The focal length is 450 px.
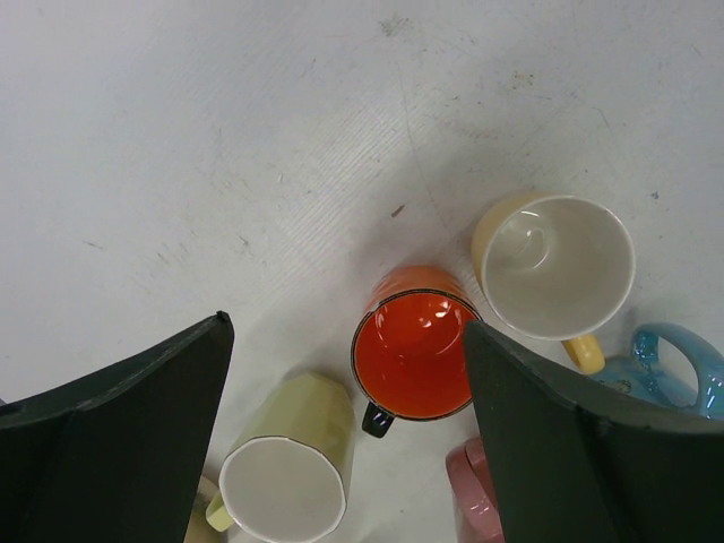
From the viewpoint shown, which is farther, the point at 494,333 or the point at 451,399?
the point at 451,399

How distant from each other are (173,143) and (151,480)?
30.5 centimetres

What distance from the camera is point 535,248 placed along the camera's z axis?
334 mm

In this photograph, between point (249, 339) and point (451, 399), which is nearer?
point (451, 399)

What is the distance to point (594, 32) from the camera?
0.296m

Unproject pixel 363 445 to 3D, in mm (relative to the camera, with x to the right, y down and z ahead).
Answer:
(4, 149, 392)

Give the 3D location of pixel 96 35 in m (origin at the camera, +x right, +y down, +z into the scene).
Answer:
(-0.197, -0.180, 0.329)

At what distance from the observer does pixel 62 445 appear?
0.223ft

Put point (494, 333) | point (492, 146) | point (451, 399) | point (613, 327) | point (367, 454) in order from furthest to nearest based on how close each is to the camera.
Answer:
point (367, 454) > point (613, 327) > point (492, 146) > point (451, 399) > point (494, 333)

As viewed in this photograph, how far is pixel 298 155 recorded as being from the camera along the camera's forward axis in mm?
336

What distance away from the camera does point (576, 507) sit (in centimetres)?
7.1

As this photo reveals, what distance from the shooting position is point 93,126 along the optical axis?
1.137 ft

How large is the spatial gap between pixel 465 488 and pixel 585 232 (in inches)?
6.88

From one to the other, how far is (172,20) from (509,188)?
276 millimetres

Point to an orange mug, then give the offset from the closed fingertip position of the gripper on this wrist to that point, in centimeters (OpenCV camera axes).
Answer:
[413, 351], offset (4.8, 4.3, 20.9)

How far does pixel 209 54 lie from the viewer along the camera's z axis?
32.5 centimetres

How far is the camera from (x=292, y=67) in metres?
0.321

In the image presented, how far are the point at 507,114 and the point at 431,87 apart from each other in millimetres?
57
